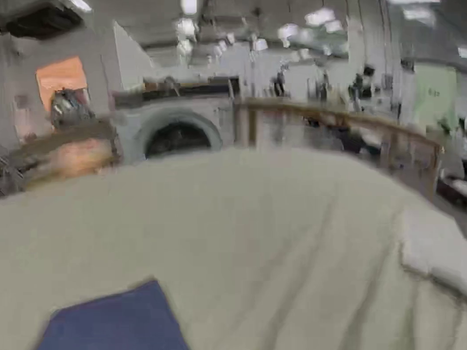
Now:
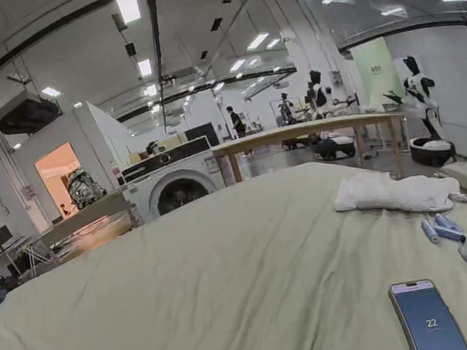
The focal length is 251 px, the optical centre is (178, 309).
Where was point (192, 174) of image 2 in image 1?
[198, 120]
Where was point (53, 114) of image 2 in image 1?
[73, 25]
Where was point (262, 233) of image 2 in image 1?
[281, 263]
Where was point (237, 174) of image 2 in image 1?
[251, 137]
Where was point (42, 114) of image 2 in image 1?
[61, 22]
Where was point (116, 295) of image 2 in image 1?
[12, 301]
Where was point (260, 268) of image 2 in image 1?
out of view
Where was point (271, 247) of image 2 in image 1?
[293, 310]
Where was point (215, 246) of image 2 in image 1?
[190, 258]
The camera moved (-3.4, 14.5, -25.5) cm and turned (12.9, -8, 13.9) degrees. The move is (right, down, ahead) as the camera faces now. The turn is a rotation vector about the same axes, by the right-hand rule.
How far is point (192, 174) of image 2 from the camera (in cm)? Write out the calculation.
In image 1: (198, 120)
Lens distortion: too large to triangulate
Depth by eye ~ 145.4 cm
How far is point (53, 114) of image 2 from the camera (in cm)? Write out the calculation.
In image 1: (73, 25)
Lens distortion: too large to triangulate
Depth by eye ~ 447.3 cm
